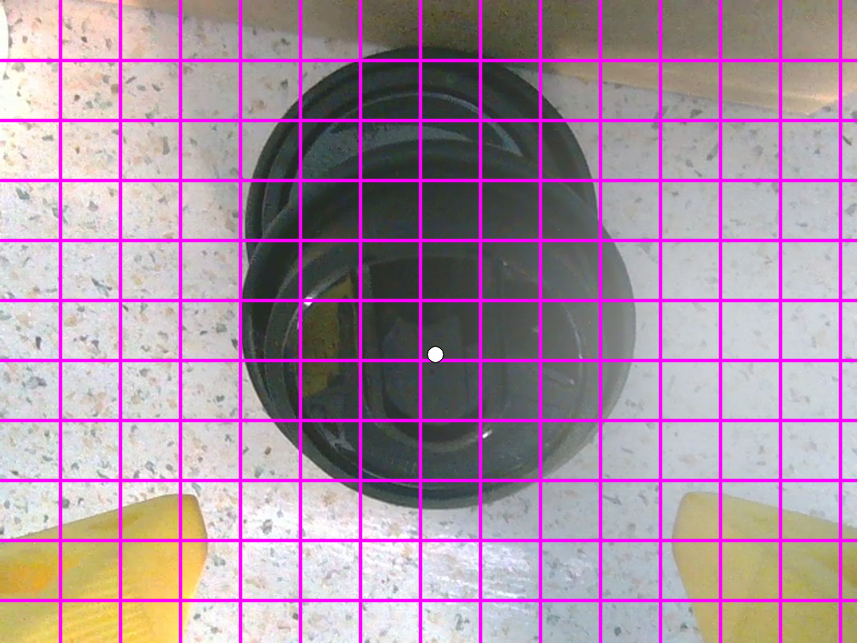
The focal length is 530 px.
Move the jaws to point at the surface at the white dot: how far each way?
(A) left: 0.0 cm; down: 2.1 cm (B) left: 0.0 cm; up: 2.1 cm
B
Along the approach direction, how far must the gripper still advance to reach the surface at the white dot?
2.4 cm
